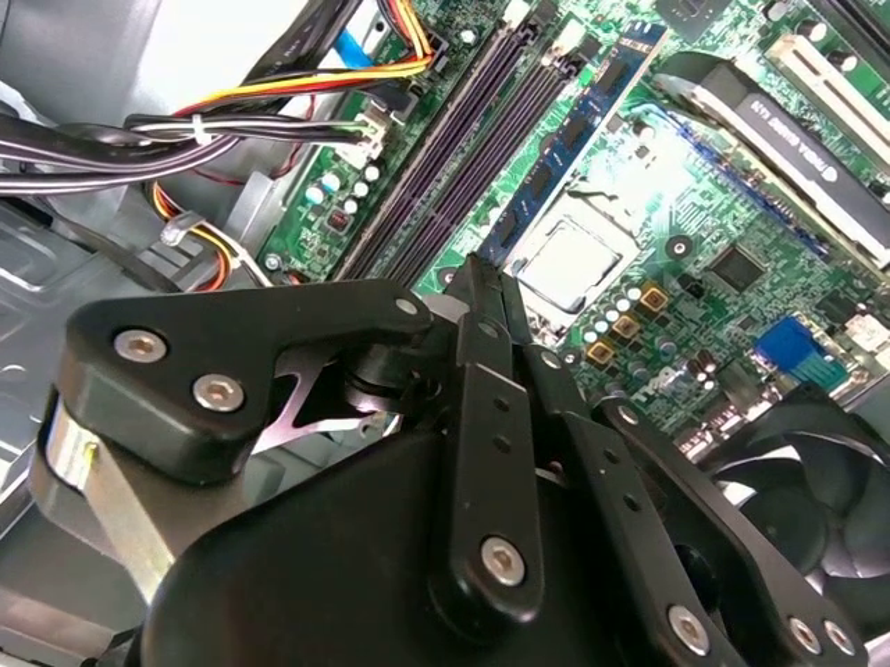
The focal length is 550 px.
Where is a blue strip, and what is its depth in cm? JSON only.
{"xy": [351, 52], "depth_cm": 18.3}
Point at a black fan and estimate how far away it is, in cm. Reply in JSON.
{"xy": [821, 506], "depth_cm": 19.7}
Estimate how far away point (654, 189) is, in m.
0.239
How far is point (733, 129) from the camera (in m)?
0.160
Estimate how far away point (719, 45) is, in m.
0.210
